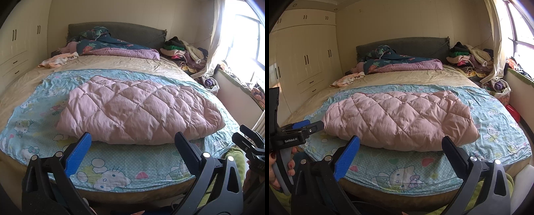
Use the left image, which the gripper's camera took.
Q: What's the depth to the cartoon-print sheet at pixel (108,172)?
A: 20.3 cm
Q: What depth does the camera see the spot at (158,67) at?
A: 102.8 cm
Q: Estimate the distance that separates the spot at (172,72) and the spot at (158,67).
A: 16.0 cm
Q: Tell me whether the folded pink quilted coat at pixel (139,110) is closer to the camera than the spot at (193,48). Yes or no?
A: yes
